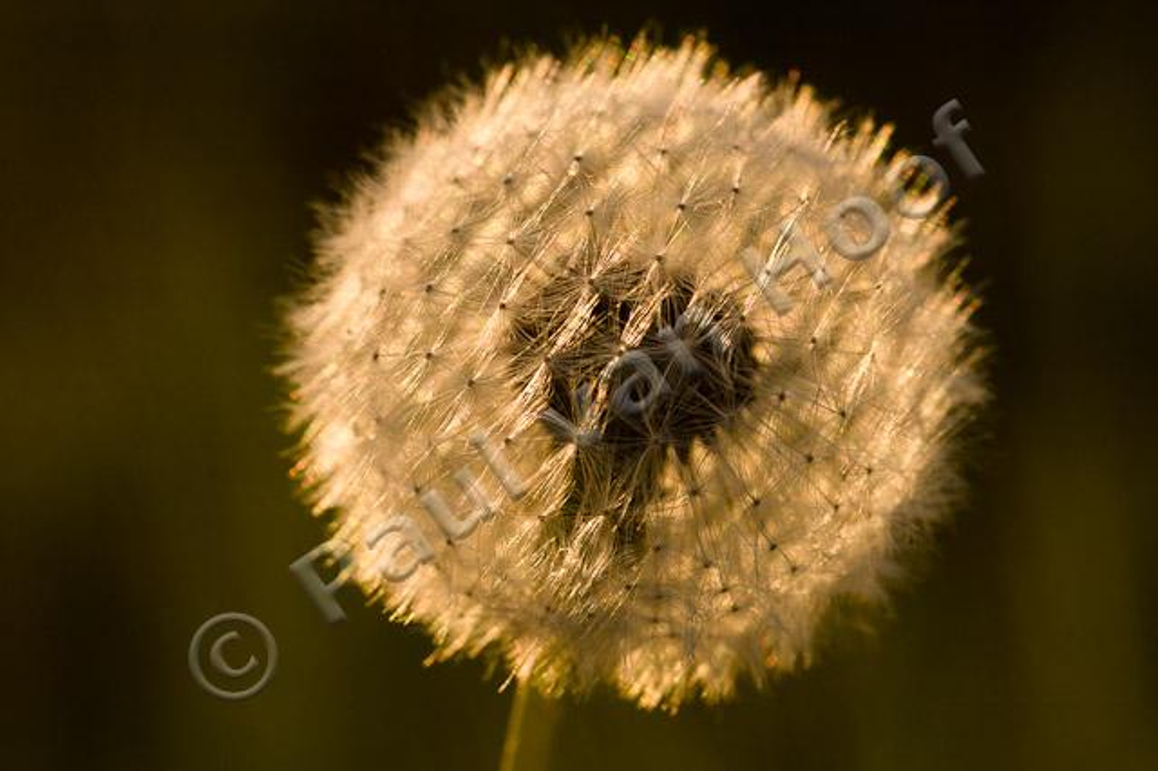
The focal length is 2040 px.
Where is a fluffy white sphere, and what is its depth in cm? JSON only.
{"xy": [630, 371], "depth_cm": 12.9}
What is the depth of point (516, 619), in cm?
13.1
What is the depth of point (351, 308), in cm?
14.0
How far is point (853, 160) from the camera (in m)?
0.14
